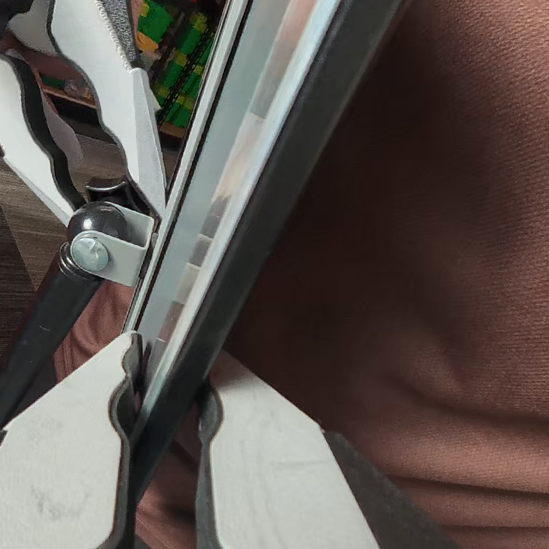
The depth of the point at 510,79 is 184 mm.
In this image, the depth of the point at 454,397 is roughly 199 mm.
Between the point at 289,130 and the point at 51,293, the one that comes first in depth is the point at 289,130.
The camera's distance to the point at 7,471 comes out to 70 mm.
